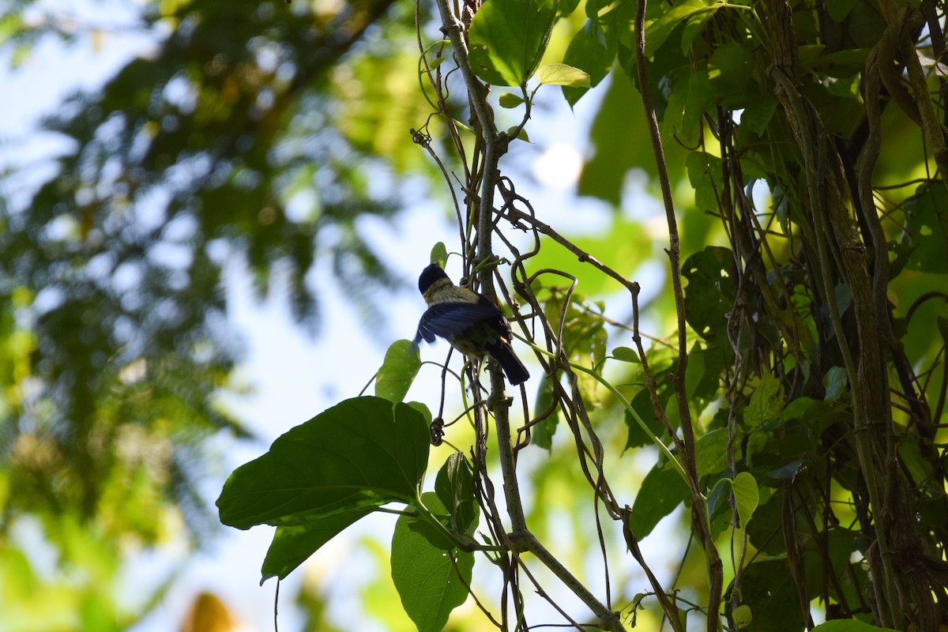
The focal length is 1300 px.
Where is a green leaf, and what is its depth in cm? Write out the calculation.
Location: (331, 465)
Opposite edges: (217, 507), (427, 429)
Size in pixels = √((427 - 217)² + (507 - 429)²) = 224 px
Physical size ≈ 16.5 cm
Depth = focal length × physical size / size in pixels = 1300 × 16.5 / 224 = 95.8 cm
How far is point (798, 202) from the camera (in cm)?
112.6
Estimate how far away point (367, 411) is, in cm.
96.8
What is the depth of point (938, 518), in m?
1.047
